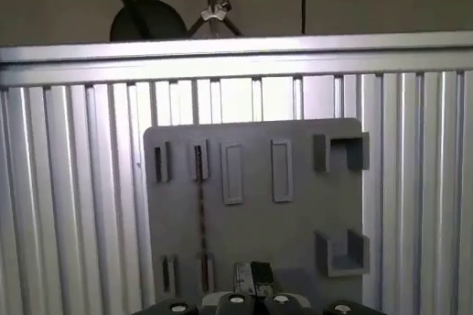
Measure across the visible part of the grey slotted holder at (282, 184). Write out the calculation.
Actual size ≈ 20.5 cm
Edge pixels: (149, 219), (361, 209)
Size in pixels = √((361 − 149)² + (219 − 209)²) = 212 px
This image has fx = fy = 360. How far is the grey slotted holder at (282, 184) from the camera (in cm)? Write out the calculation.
Distance = focal length × actual size ÷ size in pixels = 360 × 20.5 ÷ 212 = 34.8 cm
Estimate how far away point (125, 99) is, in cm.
34.2
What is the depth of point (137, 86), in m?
0.341
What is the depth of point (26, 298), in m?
0.361
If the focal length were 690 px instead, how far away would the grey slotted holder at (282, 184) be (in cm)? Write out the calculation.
Distance = focal length × actual size ÷ size in pixels = 690 × 20.5 ÷ 212 = 66.7 cm
